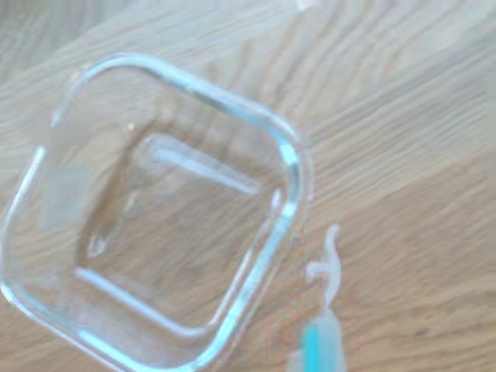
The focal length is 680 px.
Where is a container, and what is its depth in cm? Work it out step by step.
Location: (154, 216)
Edge pixels: (86, 352), (215, 86)
Apparent span = √((215 - 86)² + (352 - 86)²) = 296 px
Actual span ≈ 15.7 cm
Depth = focal length × actual span / apparent span = 680 × 15.7 / 296 = 36.1 cm
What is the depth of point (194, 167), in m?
0.35
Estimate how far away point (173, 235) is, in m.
0.35
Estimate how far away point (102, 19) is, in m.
0.37
